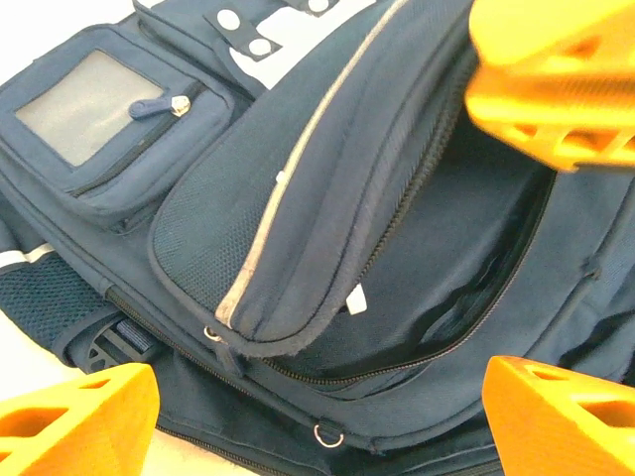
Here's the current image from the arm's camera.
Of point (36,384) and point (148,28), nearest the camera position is point (36,384).
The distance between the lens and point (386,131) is 93 mm.
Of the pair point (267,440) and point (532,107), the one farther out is point (267,440).
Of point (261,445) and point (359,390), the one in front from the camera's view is point (359,390).
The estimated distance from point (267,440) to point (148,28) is 298 mm.
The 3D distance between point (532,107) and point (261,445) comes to 185 mm.
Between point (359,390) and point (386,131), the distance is 116 mm.
